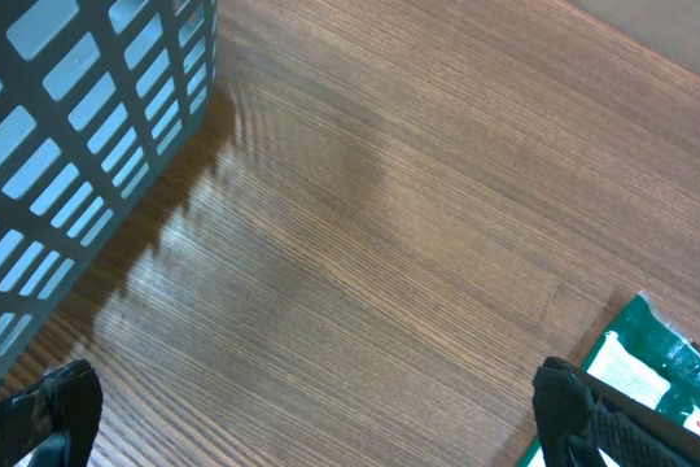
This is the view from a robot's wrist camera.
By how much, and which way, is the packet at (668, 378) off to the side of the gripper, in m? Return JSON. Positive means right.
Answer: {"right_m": 0.259}
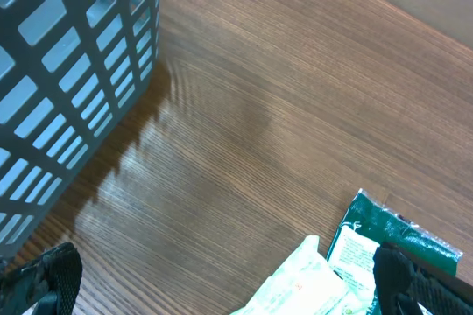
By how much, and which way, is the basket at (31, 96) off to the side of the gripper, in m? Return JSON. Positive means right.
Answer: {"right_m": -0.110}
